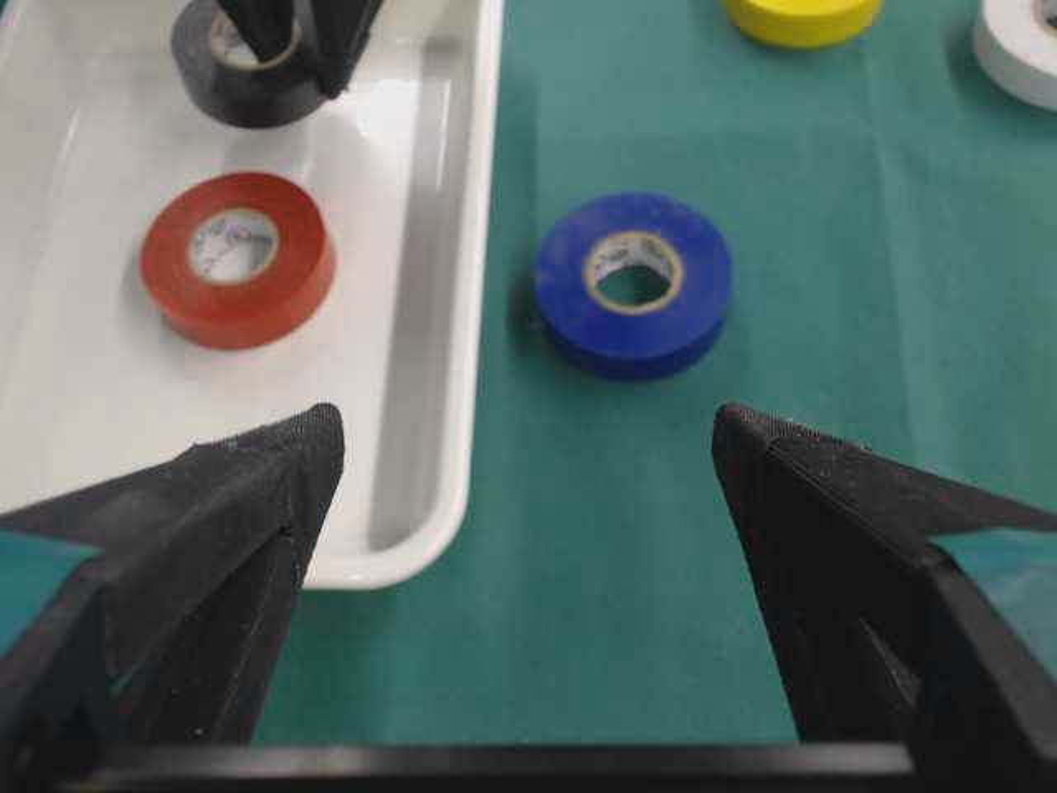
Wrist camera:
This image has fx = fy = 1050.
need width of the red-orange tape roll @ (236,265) It measures about 2.8in.
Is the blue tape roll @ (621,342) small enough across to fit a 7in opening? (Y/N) Y
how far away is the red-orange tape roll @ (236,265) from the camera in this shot Around 17.0in.
